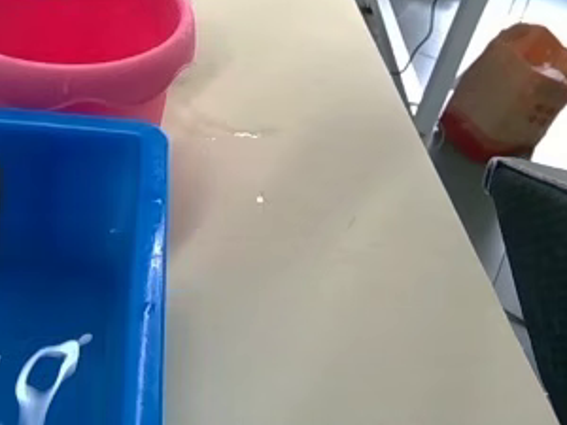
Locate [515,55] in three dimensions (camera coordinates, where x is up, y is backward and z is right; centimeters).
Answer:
(30.7, -146.1, 44.9)

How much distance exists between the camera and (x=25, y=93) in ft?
0.821

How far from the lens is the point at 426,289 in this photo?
1.072 feet

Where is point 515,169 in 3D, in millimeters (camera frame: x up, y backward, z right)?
(6, -96, 29)

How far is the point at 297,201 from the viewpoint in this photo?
35.5 cm

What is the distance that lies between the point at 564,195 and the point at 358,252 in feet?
0.827

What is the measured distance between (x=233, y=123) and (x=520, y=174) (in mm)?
303

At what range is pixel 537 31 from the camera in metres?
1.525

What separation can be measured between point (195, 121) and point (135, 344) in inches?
8.46

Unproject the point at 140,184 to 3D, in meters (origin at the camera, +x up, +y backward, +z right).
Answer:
(0.009, -0.232, -0.045)

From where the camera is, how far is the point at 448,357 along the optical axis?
29.9cm

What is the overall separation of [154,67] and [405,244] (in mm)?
147

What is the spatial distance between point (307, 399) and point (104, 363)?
72 mm

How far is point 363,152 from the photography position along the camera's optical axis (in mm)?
397

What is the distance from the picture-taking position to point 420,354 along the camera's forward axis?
11.74 inches

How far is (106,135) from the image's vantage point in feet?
0.807

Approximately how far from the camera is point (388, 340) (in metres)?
0.300
